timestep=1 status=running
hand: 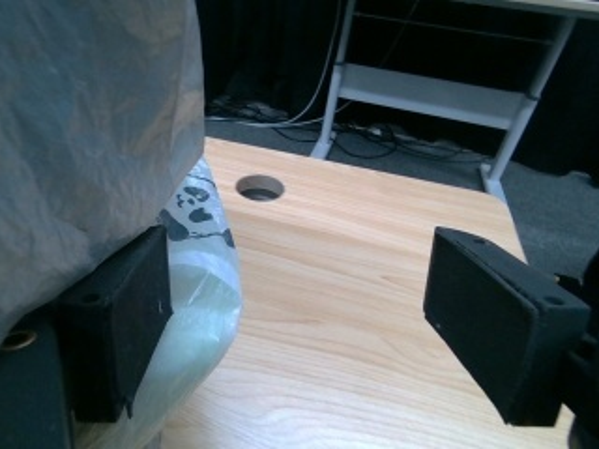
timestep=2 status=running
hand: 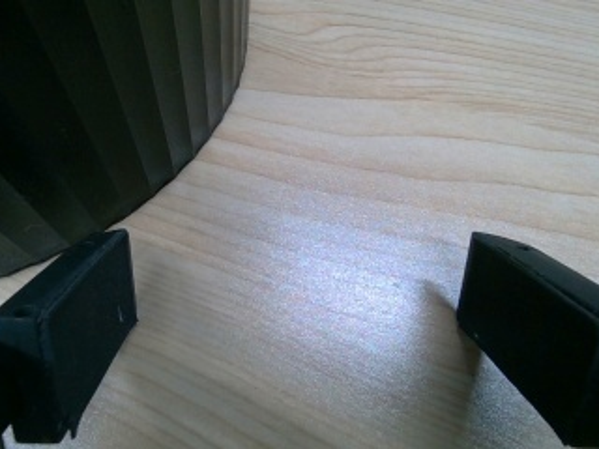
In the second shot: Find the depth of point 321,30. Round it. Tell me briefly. Its depth is about 15 cm.
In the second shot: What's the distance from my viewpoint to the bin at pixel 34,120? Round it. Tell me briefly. It's about 7 cm away.
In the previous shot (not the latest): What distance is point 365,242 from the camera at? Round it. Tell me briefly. Looks like 36 cm.
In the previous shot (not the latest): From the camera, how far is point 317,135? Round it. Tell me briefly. I'd estimate 196 cm.
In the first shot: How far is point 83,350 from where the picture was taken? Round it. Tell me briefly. Its depth is about 6 cm.
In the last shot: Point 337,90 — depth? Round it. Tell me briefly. It's about 14 cm away.
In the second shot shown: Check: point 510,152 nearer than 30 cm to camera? yes
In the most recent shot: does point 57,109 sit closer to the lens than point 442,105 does yes
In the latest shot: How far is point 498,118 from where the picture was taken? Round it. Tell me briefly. About 14 cm from the camera.
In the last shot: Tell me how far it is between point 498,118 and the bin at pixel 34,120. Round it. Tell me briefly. Around 13 cm, point to point.
